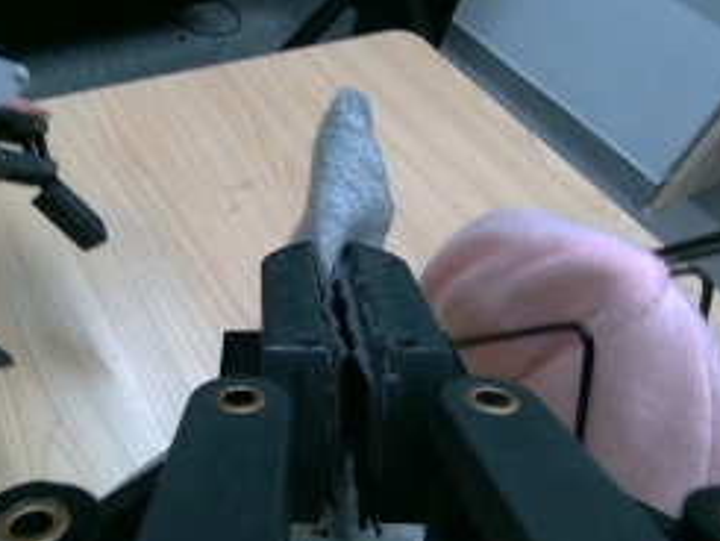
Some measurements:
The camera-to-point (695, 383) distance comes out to 20.8 cm.
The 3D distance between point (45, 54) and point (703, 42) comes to 143.7 cm.
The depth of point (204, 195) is 45.6 cm.
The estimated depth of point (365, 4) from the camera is 155.6 cm.
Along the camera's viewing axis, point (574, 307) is 21.9 cm out.
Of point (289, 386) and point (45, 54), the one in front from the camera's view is point (289, 386).
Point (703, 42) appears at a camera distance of 135.2 cm.
